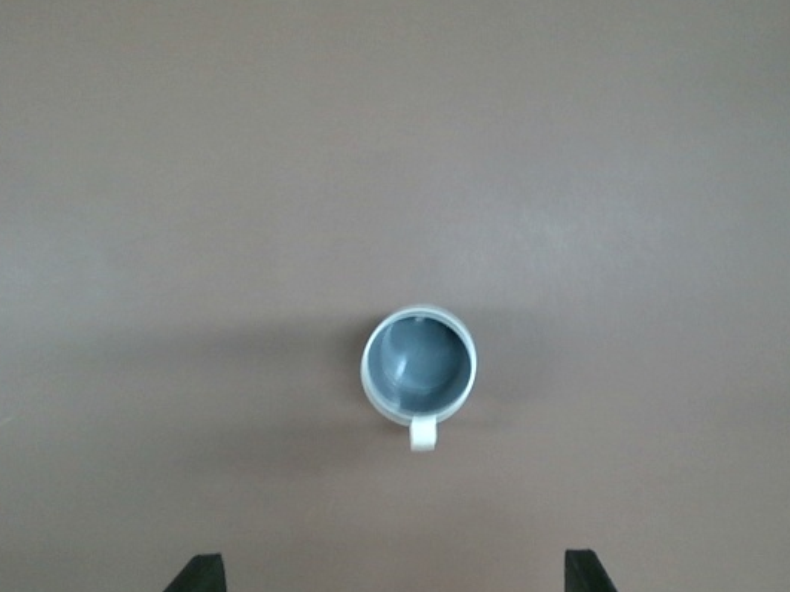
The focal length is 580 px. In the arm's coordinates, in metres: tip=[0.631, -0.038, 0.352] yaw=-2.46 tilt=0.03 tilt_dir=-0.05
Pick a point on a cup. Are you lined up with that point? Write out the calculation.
Cup: pixel (420, 363)
Spot straight below the gripper: (426, 387)
Gap right in the image ≈ -0.005 m
Gap up in the image ≈ 0.019 m
Image right, in the arm's axes = (cos(yaw), sin(yaw)) = (cos(-2.46), sin(-2.46)) = (-0.777, -0.630)
Image up, in the arm's axes = (-sin(yaw), cos(yaw)) = (0.630, -0.777)
Move = gap right · image right + gap up · image up = -0.005 · (-0.777, -0.630) + 0.019 · (0.630, -0.777) = (0.016, -0.012) m
Goal = tip + move = (0.631, -0.038) + (0.016, -0.012) = (0.647, -0.050) m
Distance to move = √(0.016² + (-0.012)²) = 0.02000 m
Lined up (within 0.02 m)? 0.02000 ≥ 0.02, so no
